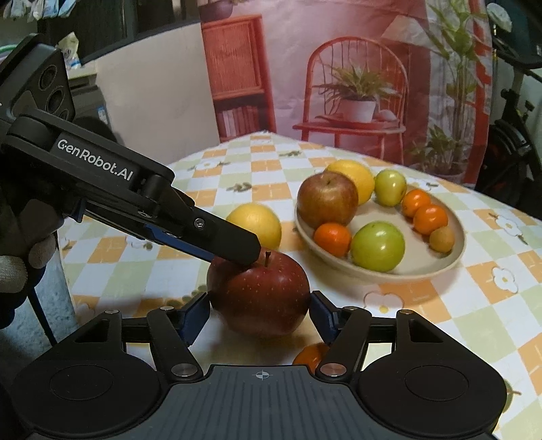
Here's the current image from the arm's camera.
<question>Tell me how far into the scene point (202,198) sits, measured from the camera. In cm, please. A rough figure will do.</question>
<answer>38</answer>
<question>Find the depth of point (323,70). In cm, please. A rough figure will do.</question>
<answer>73</answer>
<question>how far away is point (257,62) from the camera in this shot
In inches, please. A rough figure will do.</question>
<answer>28</answer>
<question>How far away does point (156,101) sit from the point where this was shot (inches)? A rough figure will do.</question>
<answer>42</answer>
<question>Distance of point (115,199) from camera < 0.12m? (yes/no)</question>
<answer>yes</answer>
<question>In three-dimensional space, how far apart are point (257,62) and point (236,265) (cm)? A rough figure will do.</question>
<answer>84</answer>
